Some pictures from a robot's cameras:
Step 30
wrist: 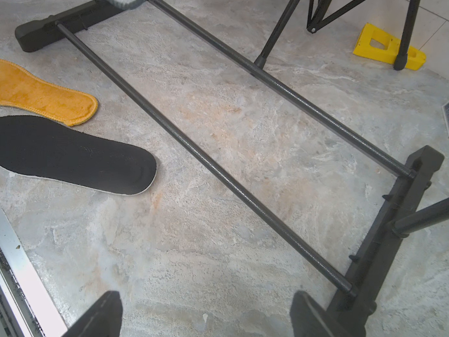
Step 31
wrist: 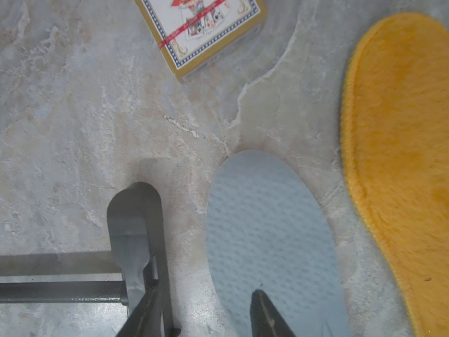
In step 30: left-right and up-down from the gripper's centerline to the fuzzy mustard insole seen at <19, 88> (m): left 0.278, up 0.051
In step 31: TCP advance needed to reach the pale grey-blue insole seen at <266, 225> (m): 0.063
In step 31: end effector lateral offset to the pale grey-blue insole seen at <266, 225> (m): right 0.044
